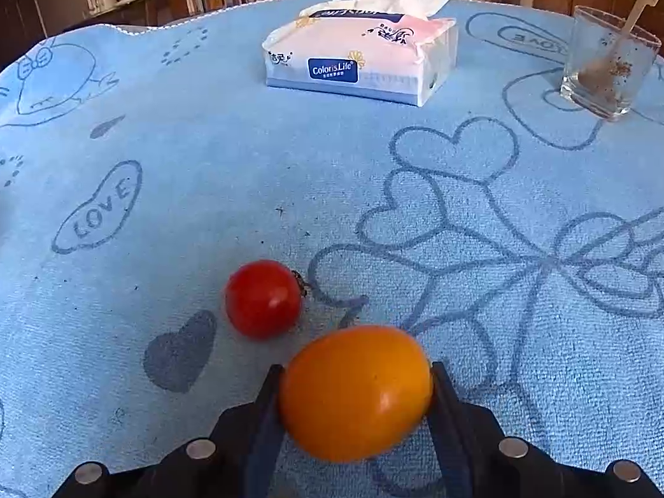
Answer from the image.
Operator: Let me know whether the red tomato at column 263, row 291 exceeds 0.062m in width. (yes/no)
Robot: no
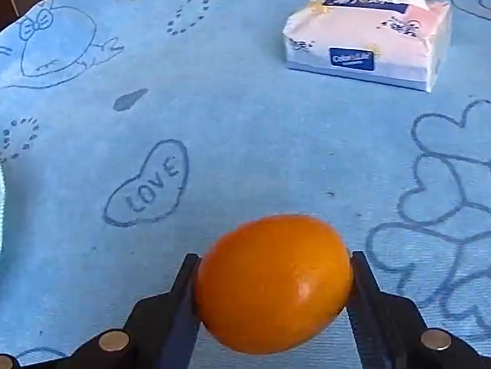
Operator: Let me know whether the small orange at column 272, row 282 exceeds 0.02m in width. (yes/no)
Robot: yes
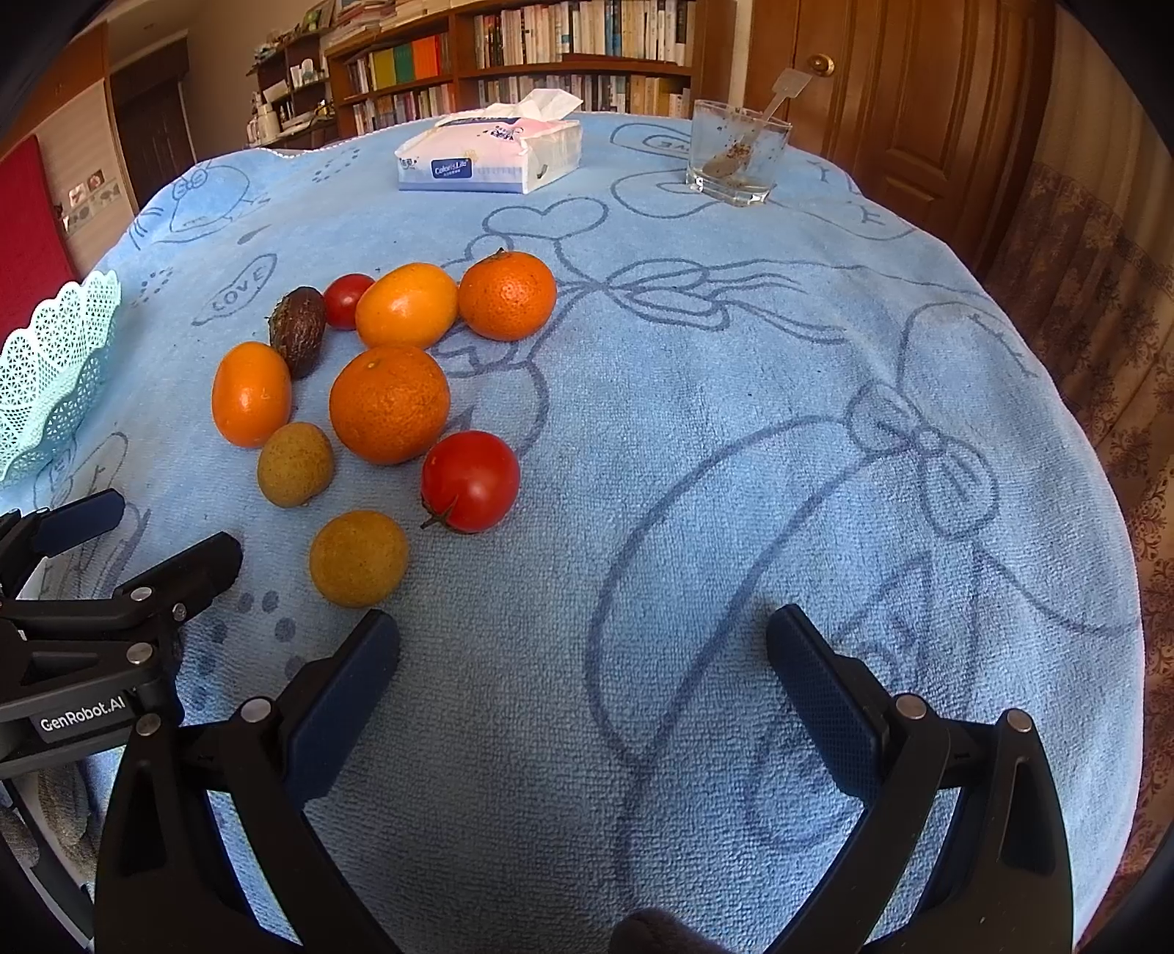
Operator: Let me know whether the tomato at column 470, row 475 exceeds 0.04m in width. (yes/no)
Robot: no
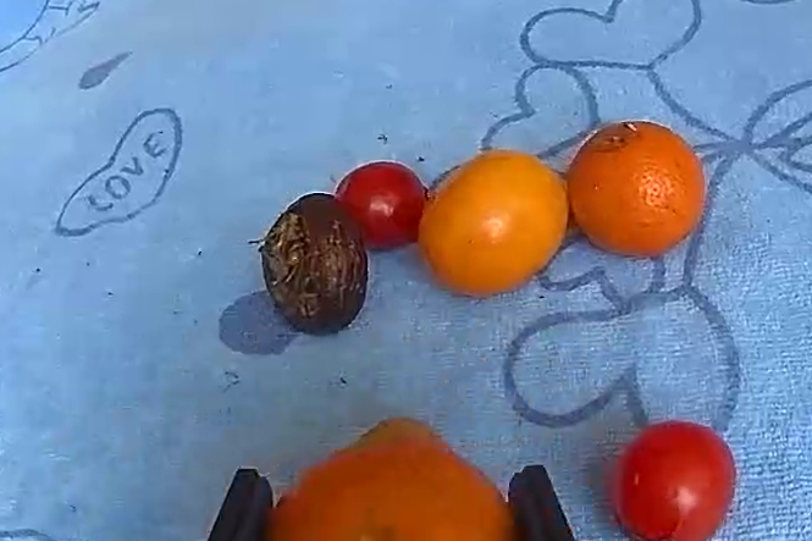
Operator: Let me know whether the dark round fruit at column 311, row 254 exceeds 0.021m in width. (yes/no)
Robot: yes
